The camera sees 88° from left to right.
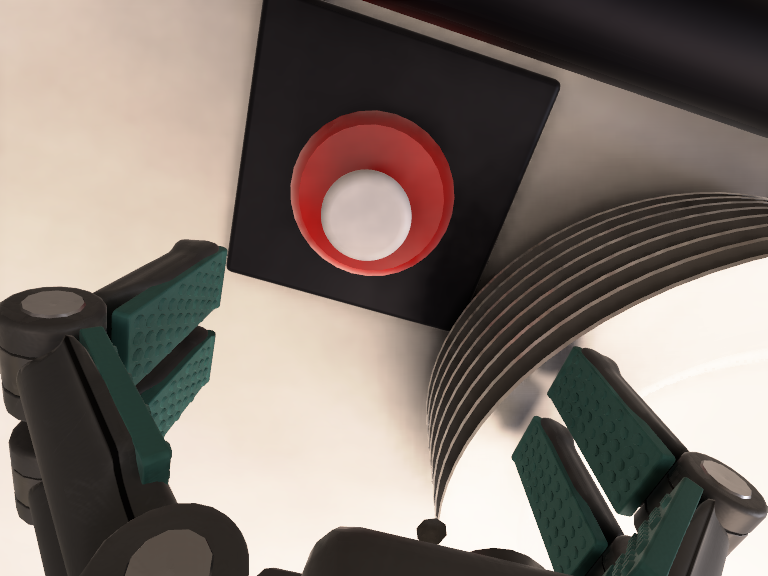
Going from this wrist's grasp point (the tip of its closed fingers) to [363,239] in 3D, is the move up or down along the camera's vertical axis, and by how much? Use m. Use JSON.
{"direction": "up", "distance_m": 0.042}

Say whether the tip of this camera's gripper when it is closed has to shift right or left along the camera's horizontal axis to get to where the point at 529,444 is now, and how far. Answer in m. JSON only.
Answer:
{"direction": "right", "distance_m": 0.050}

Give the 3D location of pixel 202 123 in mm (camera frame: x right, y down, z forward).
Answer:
(-92, -83, 200)

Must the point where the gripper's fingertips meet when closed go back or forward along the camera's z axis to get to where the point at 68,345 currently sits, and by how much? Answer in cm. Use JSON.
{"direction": "back", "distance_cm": 6.7}

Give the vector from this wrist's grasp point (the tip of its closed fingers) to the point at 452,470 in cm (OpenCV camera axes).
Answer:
(2.7, 4.8, 2.5)

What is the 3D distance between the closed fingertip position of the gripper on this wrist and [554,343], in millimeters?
65

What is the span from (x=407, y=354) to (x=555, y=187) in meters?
0.128

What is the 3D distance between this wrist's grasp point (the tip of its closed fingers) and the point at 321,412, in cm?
15.5

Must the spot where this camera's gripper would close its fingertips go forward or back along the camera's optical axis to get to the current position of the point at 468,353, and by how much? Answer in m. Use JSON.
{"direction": "forward", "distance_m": 0.055}

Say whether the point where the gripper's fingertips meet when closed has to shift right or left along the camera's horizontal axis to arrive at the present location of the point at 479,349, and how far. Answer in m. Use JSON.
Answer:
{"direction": "right", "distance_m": 0.045}

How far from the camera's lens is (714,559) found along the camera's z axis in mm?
71

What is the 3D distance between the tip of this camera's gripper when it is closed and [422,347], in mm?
117

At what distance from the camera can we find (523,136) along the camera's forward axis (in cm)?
19.0

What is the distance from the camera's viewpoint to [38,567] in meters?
0.350

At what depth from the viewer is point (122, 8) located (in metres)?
0.182

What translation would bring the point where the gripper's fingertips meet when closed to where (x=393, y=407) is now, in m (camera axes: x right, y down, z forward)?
(0.006, 0.055, 0.133)

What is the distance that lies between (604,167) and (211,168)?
0.666ft

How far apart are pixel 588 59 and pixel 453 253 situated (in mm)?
111

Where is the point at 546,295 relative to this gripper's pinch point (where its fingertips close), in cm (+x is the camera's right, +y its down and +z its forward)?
(6.6, -2.2, 2.8)

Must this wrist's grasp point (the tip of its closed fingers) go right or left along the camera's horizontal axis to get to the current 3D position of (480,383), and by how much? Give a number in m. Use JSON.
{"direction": "right", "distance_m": 0.041}
